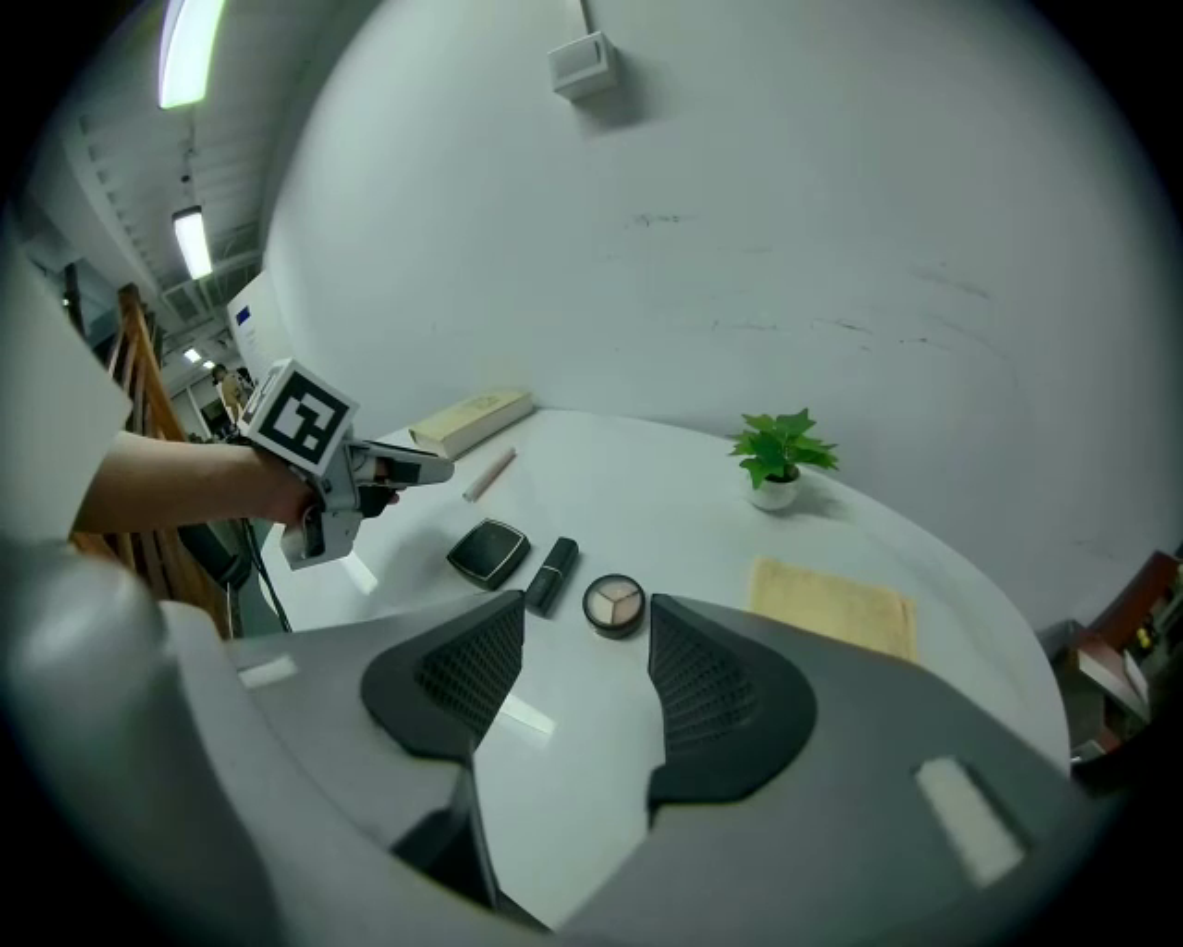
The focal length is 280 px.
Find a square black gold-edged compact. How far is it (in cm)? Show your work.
Position in the image: (487, 557)
Opposite edges: (466, 577), (513, 530)
Size in the image = √((513 − 466)² + (577 − 530)²) = 66 px
Real size ≈ 6.5 cm
Distance = focal length × real size / size in the image = 280 × 6.5 / 66 = 27.6 cm
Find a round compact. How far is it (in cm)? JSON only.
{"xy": [614, 600], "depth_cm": 21.0}
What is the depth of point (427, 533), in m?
0.317
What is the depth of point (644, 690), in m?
0.164
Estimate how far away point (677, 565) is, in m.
0.247
